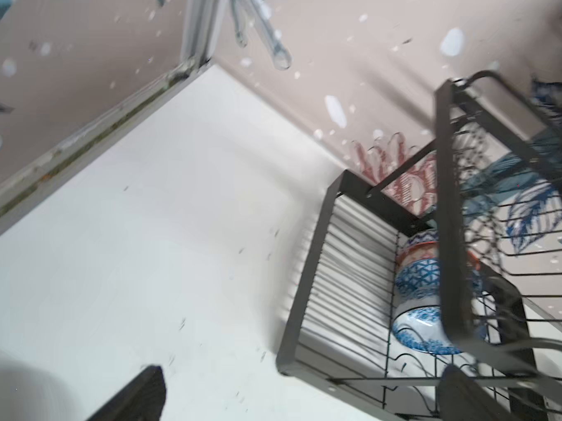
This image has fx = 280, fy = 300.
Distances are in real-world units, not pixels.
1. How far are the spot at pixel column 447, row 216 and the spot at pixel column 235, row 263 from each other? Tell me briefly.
Somewhere around 10.3 in.
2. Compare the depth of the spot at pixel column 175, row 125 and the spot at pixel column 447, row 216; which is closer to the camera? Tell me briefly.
The spot at pixel column 447, row 216, it seems.
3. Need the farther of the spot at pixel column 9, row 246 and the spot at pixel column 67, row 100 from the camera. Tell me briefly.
Farther: the spot at pixel column 67, row 100
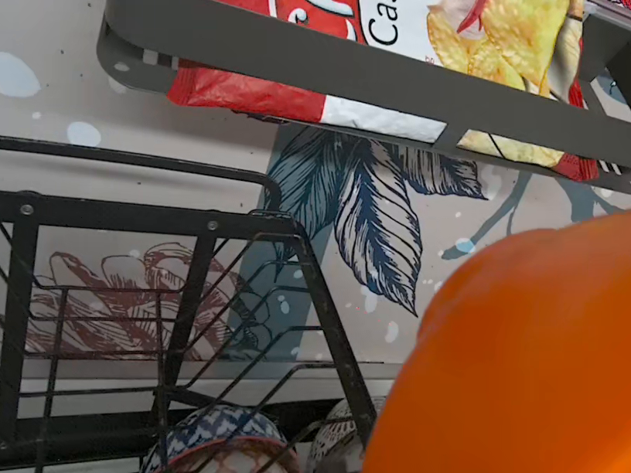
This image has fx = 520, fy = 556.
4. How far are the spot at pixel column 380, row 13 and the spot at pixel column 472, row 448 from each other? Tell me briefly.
Somewhere around 10.3 in.
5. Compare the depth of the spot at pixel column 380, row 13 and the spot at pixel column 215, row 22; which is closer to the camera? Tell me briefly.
The spot at pixel column 215, row 22, it seems.
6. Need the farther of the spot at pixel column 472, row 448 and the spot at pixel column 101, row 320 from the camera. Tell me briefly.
Farther: the spot at pixel column 101, row 320
